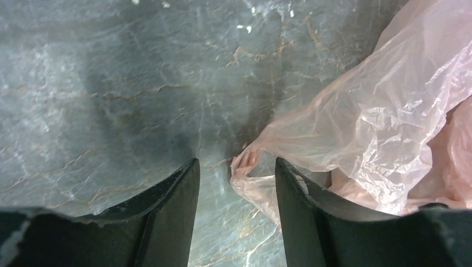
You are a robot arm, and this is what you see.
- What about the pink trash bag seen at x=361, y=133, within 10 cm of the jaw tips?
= yes
